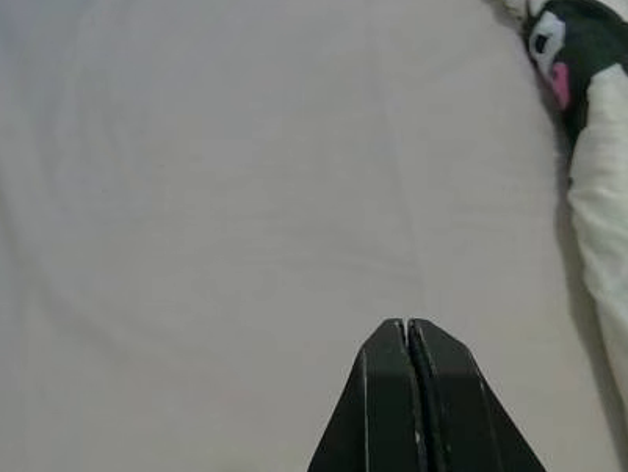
Q1. Estimate the camera's range to pixel column 472, row 267.
A. 17.6 inches
B. 7.7 inches
C. 11.6 inches
A1. A.

Q2. Does pixel column 563, row 96 lie farther from the camera than pixel column 180, row 413?
A. No
B. Yes
A2. B.

Q3. Please tell me the depth of pixel column 537, row 160 as seen from the camera.
A. 61.5 inches
B. 107.4 inches
C. 20.1 inches
D. 35.2 inches
A3. C.

Q4. How far away does pixel column 234, row 243 sit from the point where this was shot?
A. 12.6 inches
B. 18.0 inches
C. 37.3 inches
D. 25.9 inches
A4. B.

